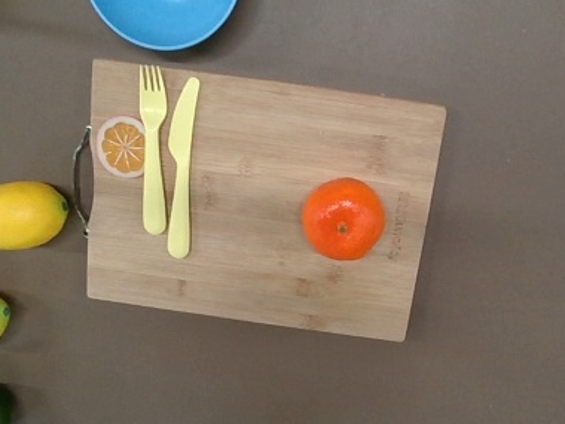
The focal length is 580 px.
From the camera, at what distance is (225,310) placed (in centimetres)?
59.3

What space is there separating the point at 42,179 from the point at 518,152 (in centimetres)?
47.1

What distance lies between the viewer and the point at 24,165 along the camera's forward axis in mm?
595

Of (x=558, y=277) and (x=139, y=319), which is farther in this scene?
(x=139, y=319)

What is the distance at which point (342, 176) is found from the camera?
0.552m

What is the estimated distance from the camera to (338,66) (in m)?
0.543

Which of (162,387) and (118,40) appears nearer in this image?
(118,40)

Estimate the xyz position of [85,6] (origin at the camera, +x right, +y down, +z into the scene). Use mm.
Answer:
(-182, -190, 556)

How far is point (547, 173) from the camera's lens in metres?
0.543

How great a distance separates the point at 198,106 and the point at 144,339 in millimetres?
256

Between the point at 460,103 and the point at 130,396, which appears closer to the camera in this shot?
the point at 460,103

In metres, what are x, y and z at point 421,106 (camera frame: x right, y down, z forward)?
(0.129, -0.098, 0.531)

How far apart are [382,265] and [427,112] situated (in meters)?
0.154

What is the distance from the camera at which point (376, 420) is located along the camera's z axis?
0.617 m

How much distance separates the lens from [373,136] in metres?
0.541

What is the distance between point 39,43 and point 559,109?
0.497m

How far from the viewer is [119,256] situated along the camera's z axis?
592 millimetres

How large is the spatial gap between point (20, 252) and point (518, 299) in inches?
20.40

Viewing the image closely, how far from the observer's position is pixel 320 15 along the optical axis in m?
0.535

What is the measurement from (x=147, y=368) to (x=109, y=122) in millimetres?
264

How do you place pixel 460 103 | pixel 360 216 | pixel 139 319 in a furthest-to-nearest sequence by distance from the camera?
1. pixel 139 319
2. pixel 460 103
3. pixel 360 216

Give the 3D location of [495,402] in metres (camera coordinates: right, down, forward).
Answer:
(0.231, 0.206, 0.599)

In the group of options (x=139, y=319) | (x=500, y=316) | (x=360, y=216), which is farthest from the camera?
(x=139, y=319)
